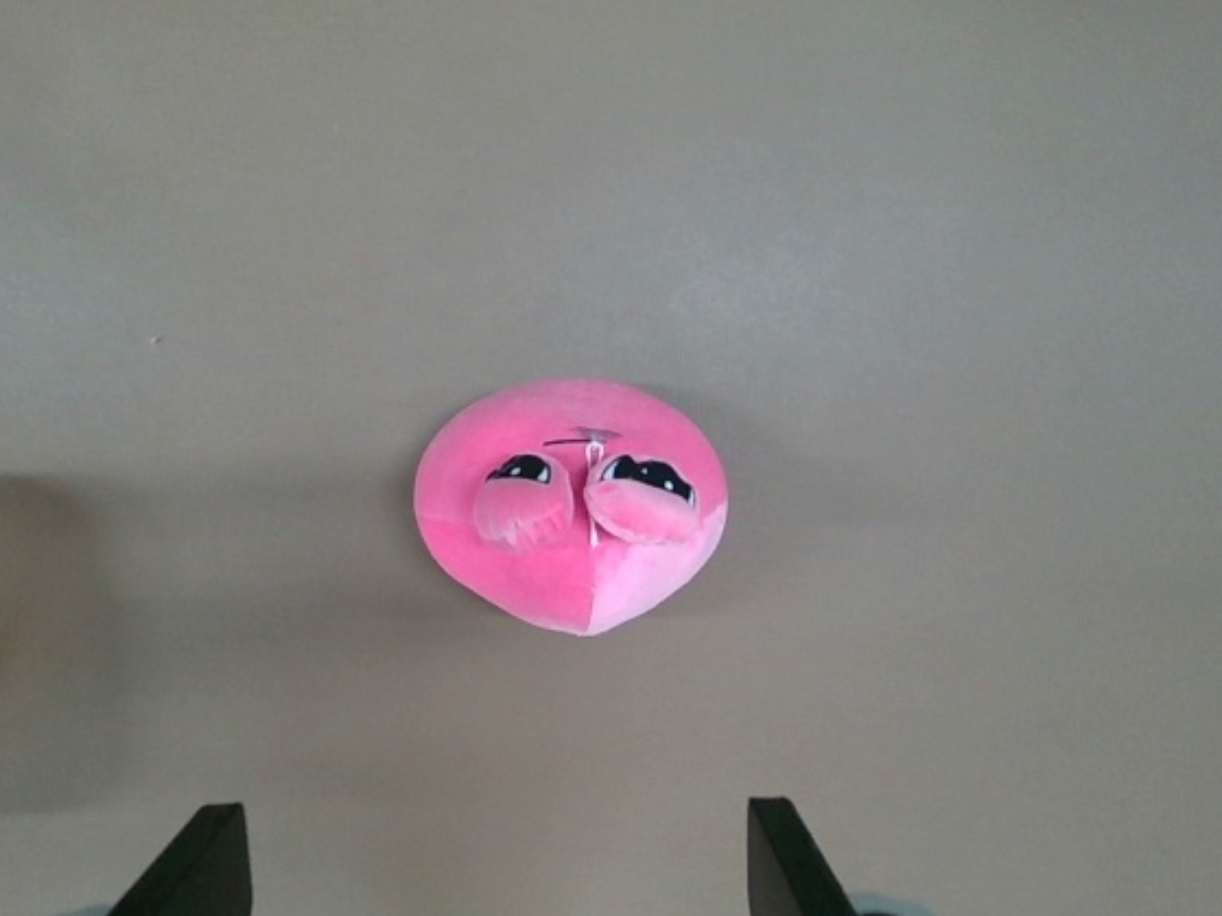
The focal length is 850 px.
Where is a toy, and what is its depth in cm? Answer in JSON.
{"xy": [573, 501], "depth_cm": 43.5}
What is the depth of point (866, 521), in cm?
59.2
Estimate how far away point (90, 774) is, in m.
0.639
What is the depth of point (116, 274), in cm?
57.6
